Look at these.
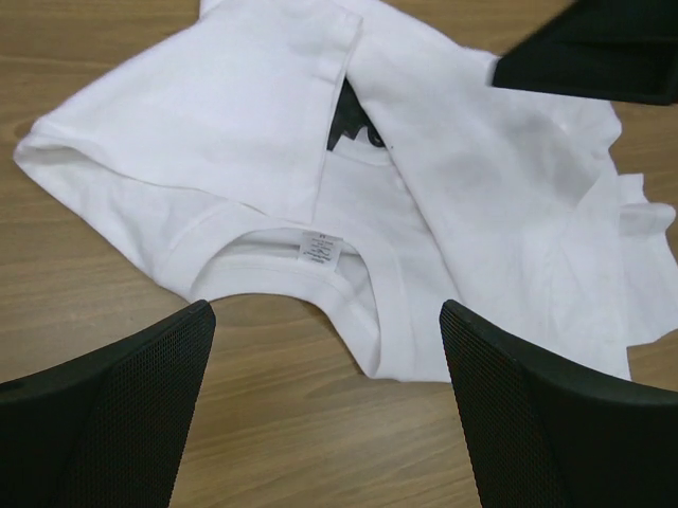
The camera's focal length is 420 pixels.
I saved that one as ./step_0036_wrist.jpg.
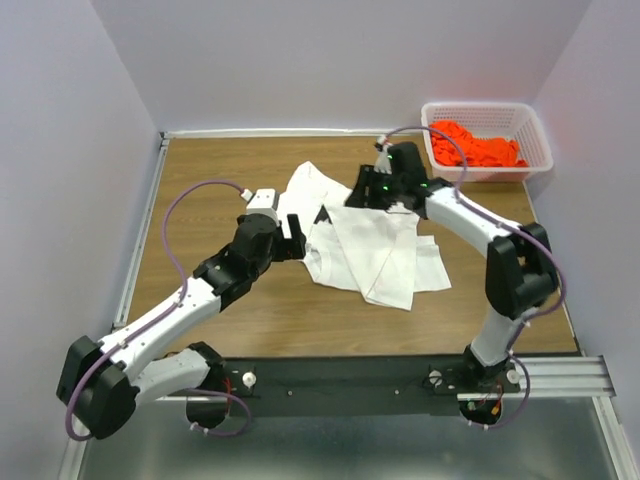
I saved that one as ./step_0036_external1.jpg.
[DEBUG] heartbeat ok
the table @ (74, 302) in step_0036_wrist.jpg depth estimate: 26.6 cm
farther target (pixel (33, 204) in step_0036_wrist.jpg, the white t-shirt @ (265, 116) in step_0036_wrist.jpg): The white t-shirt @ (265, 116) in step_0036_wrist.jpg
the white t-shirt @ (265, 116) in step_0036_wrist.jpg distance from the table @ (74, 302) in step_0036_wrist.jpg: 18.9 cm
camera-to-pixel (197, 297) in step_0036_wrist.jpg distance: 28.7 cm
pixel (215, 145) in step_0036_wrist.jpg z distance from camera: 31.0 cm
